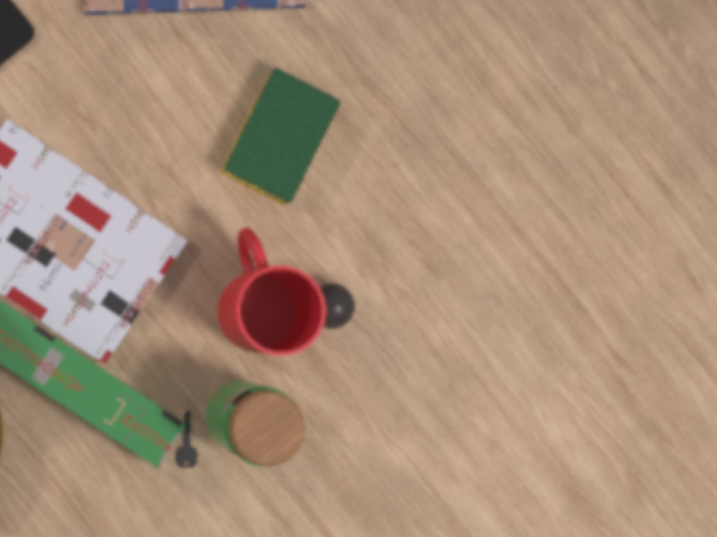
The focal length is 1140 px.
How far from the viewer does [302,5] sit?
1.012 meters

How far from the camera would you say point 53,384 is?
2.963ft

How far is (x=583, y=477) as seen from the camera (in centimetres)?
106.7

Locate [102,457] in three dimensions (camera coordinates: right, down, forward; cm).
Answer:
(-21.7, 16.3, 95.2)

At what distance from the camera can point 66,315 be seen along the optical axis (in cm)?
93.7

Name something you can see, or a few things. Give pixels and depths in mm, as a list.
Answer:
- jar (256, 423): 863 mm

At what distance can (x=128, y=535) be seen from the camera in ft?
3.134

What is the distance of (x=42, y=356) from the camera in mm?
902

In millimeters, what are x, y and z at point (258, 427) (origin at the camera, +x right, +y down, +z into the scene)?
(-76, 120, 864)

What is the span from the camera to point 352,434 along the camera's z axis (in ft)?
3.322

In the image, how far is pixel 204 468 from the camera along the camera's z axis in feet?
3.202
